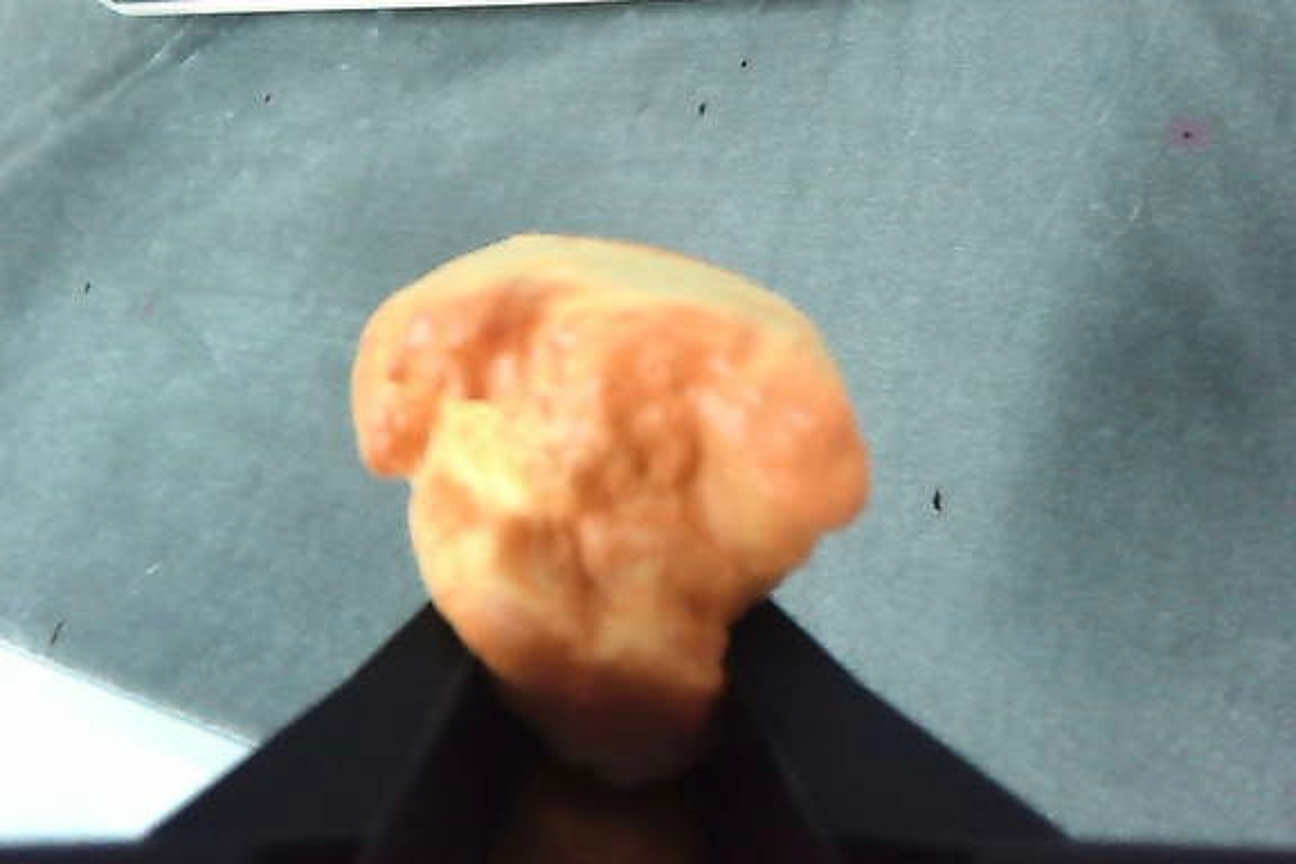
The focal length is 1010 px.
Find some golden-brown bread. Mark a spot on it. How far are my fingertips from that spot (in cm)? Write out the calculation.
Where the fingertips would meet: at (602, 564), depth ~ 12.3 cm
Golden-brown bread: at (610, 471), depth ~ 8.3 cm
Forward = object depth - fingertip depth = 8.3 - 12.3 = -4.0 cm
Right of the fingertips ~ 0.0 cm
Down from the fingertips ~ -1.7 cm
Total distance = sqrt(forward**2 + right**2 + down**2) = sqrt((-4.0)**2 + 0.0**2 + (-1.7)**2) = 4.3 cm
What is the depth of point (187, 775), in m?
0.371
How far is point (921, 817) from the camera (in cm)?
6.7
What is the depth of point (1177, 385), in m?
0.281
